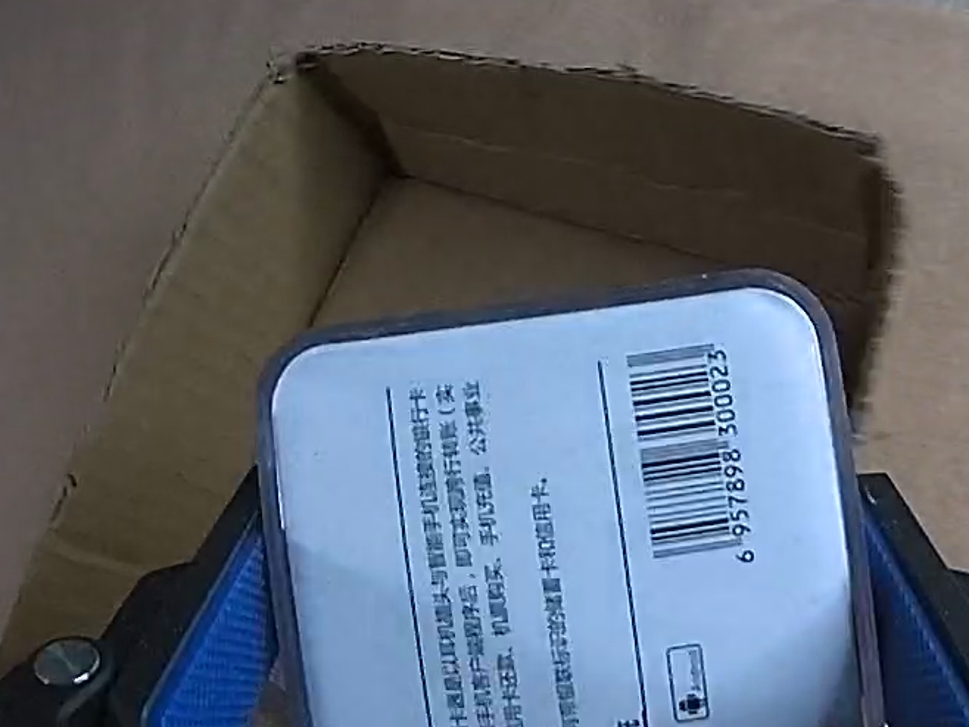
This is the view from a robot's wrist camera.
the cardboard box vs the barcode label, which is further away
cardboard box
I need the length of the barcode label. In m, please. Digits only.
0.023
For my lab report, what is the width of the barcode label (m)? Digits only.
0.011
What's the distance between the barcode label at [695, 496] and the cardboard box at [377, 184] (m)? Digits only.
0.201
